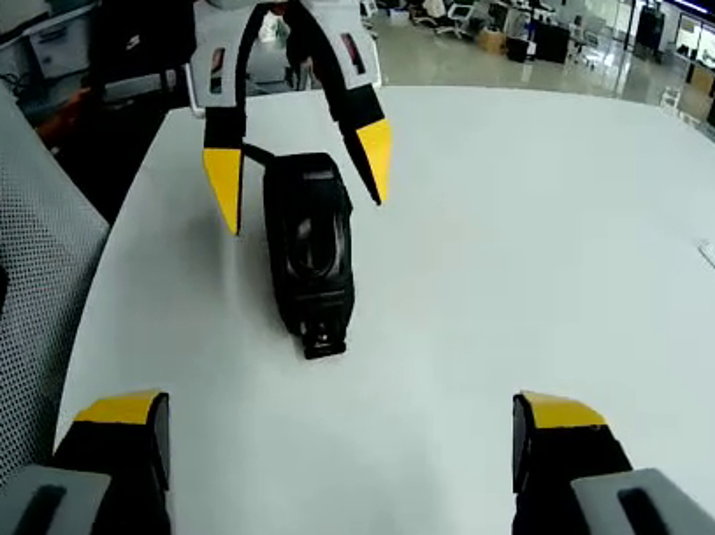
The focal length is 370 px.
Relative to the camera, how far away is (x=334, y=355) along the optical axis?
20.9cm

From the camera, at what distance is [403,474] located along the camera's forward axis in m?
0.161

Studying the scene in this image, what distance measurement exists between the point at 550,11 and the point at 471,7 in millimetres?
1085

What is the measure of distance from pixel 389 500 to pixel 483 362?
9.7 cm

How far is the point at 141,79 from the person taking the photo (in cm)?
78.7

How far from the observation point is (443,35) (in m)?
4.085

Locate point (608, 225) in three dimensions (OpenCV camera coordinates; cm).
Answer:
(25.0, -3.4, 30.8)

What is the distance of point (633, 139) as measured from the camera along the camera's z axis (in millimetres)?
484

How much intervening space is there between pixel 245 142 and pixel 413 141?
191 mm

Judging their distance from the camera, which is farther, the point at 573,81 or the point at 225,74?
the point at 573,81

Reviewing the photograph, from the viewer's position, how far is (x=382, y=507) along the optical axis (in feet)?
0.488

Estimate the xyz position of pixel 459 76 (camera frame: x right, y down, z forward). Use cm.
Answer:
(94.2, -167.6, 292.5)

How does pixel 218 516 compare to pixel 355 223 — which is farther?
pixel 355 223

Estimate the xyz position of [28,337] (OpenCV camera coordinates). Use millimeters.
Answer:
(-217, 56, 175)

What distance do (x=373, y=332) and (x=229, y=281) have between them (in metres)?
0.103

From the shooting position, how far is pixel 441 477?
16.0 centimetres

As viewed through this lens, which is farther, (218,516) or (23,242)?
(23,242)

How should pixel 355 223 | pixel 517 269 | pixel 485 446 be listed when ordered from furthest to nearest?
pixel 355 223
pixel 517 269
pixel 485 446

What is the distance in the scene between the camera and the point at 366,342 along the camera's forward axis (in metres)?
0.216

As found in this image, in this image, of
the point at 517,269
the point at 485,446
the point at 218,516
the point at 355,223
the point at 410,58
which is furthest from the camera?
the point at 410,58

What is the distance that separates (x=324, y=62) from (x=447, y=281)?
16.3cm

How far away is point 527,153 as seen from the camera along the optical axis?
399 millimetres

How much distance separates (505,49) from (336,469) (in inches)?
186.76
